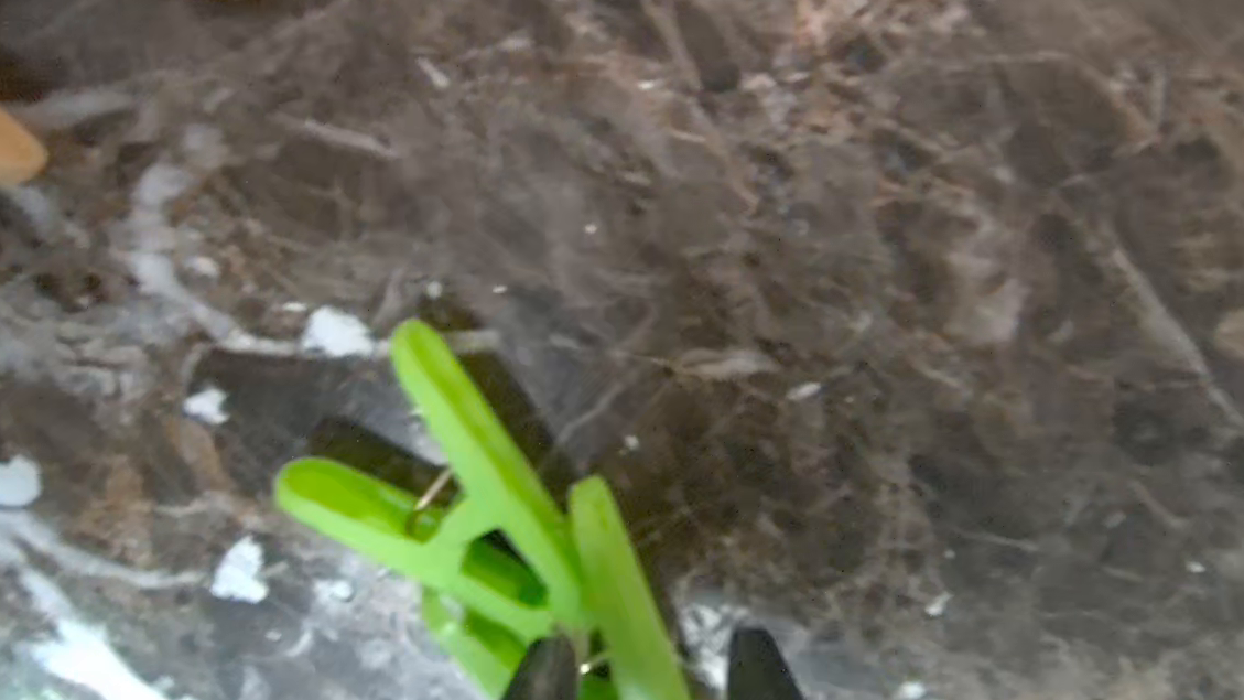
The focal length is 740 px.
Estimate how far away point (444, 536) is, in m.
0.102
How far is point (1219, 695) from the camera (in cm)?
11.1
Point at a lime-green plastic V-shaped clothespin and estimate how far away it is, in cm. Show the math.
Location: (574, 585)
Opposite edges: (479, 685), (626, 535)
Apparent size = √((626 − 479)² + (685 − 535)²) = 210 px
Real size ≈ 2.9 cm
Distance = focal length × real size ÷ apparent size = 740 × 2.9 ÷ 210 = 10.2 cm
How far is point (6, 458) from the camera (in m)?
0.114
